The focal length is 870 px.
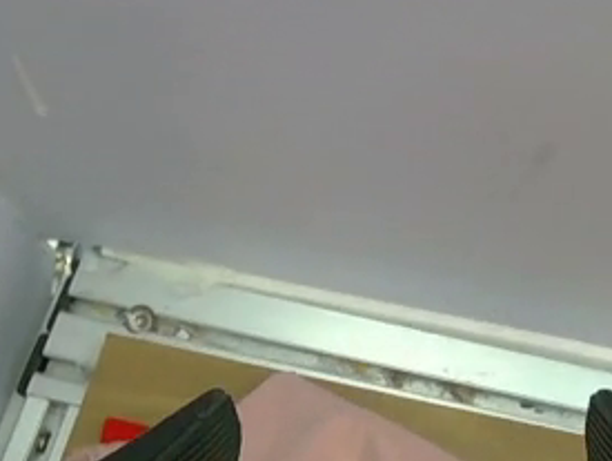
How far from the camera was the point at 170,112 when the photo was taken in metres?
0.303

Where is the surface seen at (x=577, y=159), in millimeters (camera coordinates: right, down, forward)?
(81, -22, 255)

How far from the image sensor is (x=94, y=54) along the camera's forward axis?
11.21 inches

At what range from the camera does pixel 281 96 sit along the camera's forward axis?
0.275m

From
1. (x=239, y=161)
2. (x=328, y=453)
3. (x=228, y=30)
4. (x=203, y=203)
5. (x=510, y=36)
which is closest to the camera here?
(x=510, y=36)

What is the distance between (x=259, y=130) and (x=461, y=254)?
3.68 inches

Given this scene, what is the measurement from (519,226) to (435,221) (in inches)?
1.25

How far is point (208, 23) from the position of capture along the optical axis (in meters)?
0.254

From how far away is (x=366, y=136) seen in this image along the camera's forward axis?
28.2cm

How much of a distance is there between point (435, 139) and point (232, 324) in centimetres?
16.6

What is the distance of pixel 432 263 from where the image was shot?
0.349 meters

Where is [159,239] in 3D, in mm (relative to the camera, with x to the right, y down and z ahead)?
(-63, 5, 398)

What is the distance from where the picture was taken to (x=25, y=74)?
307mm

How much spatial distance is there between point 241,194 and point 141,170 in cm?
3.8

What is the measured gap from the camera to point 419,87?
0.821 ft

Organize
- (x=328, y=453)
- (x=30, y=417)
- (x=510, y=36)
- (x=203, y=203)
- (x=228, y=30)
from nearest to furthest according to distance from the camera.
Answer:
(x=510, y=36)
(x=228, y=30)
(x=328, y=453)
(x=203, y=203)
(x=30, y=417)

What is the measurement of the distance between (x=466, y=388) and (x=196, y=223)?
13.8 centimetres

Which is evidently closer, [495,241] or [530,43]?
[530,43]

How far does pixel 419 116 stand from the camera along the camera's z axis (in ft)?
0.861

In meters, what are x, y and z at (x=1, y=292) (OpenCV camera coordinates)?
(-0.131, 0.028, 0.401)

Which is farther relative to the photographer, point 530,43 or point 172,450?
point 530,43

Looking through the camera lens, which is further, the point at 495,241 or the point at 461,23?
the point at 495,241

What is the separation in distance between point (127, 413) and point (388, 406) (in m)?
0.107
